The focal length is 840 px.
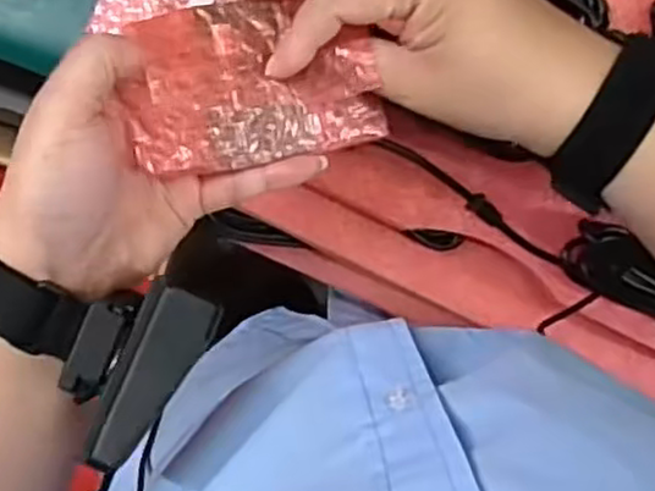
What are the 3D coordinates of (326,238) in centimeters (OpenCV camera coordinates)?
(-0.2, -0.6, 50.4)

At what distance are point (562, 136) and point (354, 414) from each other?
129 millimetres

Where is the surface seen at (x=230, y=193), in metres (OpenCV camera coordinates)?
(-0.042, -0.023, 0.360)

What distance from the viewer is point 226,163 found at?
1.146ft

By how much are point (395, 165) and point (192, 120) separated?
0.15m

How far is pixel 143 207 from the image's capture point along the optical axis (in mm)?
348

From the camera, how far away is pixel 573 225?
47.4 centimetres

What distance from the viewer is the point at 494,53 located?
1.035 feet

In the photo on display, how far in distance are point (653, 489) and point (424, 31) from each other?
0.17 metres

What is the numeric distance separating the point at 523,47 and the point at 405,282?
0.717ft

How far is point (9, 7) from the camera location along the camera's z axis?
58.8 cm

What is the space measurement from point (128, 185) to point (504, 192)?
22.6cm

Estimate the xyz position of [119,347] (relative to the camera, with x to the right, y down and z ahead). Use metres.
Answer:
(-0.077, 0.036, 0.313)

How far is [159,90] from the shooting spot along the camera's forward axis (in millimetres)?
324

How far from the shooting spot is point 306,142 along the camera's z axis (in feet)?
1.19

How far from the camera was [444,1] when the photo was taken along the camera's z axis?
305 millimetres

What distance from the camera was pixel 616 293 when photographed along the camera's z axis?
47.1cm
